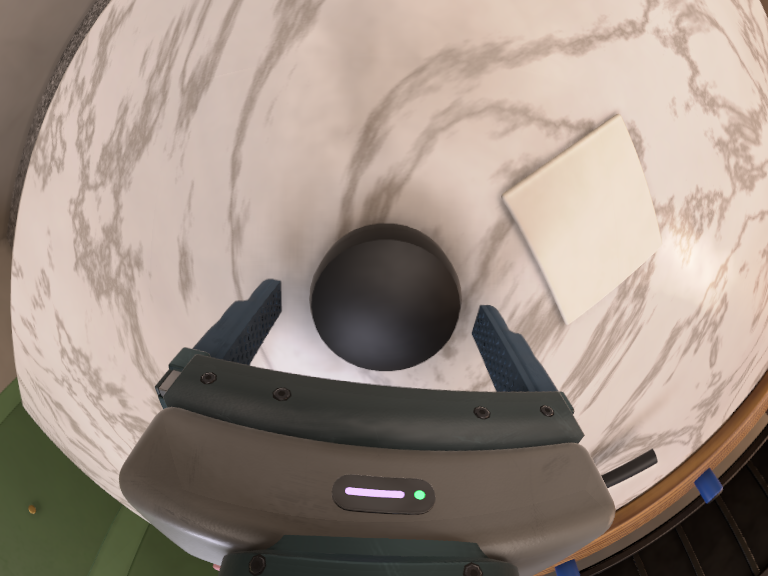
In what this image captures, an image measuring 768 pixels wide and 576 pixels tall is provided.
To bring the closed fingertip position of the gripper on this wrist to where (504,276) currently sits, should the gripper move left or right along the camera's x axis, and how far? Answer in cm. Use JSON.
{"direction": "right", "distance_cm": 7.8}

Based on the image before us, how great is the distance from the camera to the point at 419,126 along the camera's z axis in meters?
0.142

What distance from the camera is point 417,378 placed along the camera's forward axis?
0.209m

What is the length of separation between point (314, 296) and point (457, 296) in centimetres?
7.5

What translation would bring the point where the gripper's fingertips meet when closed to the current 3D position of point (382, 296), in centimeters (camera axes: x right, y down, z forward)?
(0.2, -0.7, -1.9)

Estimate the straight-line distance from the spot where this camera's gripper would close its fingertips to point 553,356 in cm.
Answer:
14.7

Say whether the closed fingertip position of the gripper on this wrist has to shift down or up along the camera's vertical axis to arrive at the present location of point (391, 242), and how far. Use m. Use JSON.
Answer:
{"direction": "up", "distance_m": 0.033}

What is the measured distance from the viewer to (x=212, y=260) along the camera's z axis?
0.172 m

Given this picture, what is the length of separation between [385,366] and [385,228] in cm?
7.8

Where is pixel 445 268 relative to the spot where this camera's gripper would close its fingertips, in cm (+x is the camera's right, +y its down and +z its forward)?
(3.3, -2.1, -1.7)

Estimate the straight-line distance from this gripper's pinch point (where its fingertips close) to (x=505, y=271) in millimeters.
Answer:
82

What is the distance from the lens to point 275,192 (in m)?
0.156

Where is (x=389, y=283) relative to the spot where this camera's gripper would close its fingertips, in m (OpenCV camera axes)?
(0.005, -0.013, -0.022)

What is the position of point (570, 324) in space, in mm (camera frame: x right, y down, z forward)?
(139, 27, 192)

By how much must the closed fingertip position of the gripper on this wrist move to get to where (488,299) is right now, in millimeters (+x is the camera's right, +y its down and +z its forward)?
(69, -4, 20)

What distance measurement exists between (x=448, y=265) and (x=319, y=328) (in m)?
0.077

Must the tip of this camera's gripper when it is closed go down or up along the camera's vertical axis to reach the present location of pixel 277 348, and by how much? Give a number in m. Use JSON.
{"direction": "down", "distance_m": 0.032}

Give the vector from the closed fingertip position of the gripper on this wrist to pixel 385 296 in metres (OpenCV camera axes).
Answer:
(0.003, -0.007, -0.019)

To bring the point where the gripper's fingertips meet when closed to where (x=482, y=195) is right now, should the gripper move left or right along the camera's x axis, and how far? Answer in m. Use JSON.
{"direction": "right", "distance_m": 0.058}

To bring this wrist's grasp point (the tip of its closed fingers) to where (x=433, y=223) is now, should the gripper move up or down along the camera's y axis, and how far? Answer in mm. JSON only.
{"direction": "up", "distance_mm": 48}
